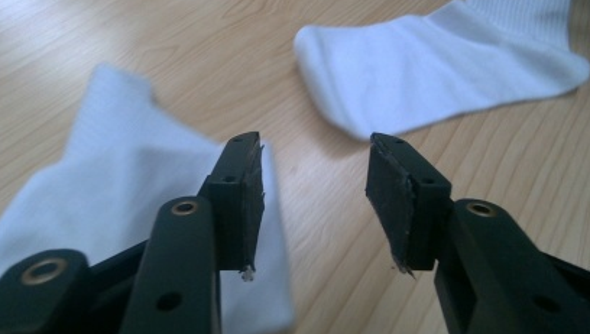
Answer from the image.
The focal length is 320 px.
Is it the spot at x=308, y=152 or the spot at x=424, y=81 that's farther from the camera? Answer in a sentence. For the spot at x=308, y=152 versus the spot at x=424, y=81, the deeper object is the spot at x=424, y=81.
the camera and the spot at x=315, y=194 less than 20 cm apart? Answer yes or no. yes
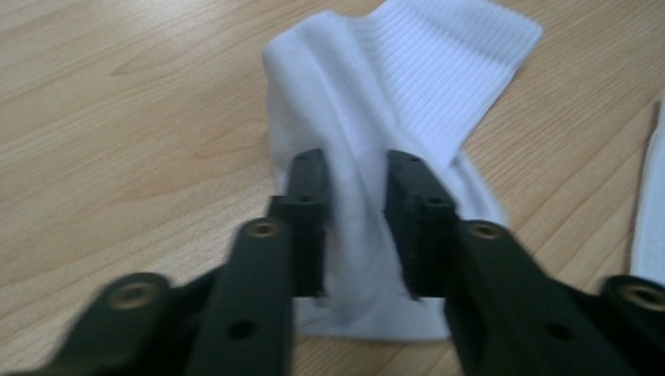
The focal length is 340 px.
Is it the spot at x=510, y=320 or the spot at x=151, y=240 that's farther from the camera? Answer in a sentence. For the spot at x=510, y=320 versus the spot at x=151, y=240, the deeper object is the spot at x=151, y=240.
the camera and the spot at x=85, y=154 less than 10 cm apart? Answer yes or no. no
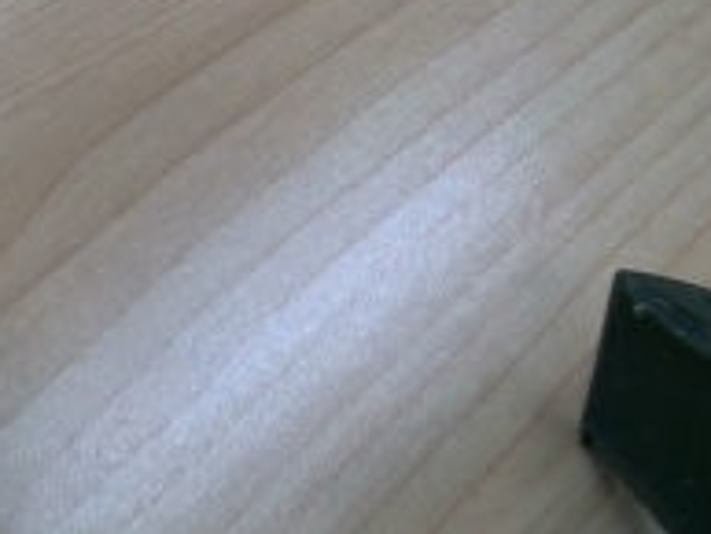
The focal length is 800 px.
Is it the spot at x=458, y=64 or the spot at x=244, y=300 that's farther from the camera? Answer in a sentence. For the spot at x=458, y=64 versus the spot at x=244, y=300, the deeper object is the spot at x=458, y=64.
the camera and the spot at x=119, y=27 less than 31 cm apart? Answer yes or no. yes
